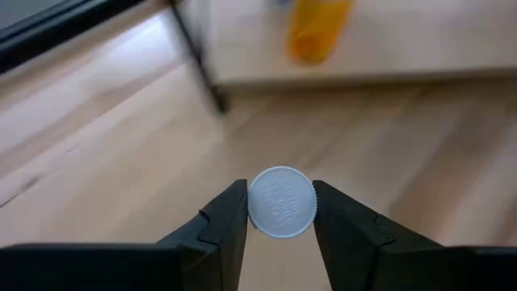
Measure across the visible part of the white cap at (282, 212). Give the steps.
Actual size ≈ 2.6 cm
Endpoints: (282, 166), (282, 238)
Size in pixels = 238 − 166 = 72 px
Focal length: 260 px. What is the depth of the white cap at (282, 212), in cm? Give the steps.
Depth = focal length × actual size ÷ size in pixels = 260 × 2.6 ÷ 72 = 9.4 cm
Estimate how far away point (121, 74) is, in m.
0.25
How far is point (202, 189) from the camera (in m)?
0.21
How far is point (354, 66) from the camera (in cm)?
21.6
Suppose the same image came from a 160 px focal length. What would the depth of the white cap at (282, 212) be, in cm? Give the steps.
Depth = focal length × actual size ÷ size in pixels = 160 × 2.6 ÷ 72 = 5.8 cm
